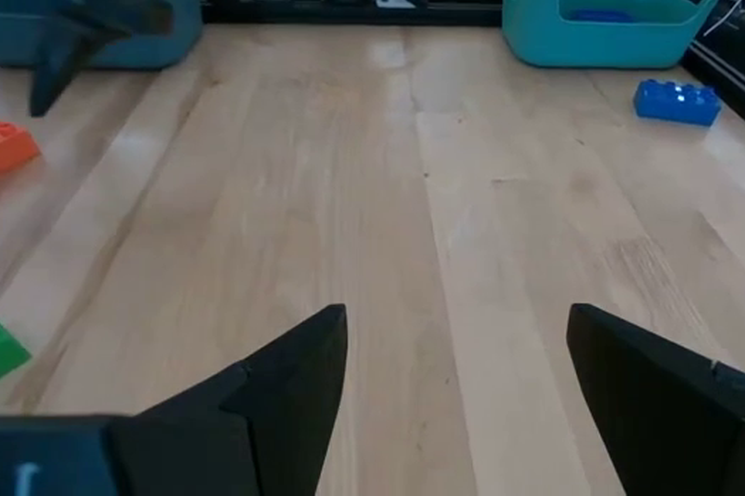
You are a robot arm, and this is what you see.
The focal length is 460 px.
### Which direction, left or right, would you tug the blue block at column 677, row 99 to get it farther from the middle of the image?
right

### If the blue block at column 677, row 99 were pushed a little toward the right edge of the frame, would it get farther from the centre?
yes

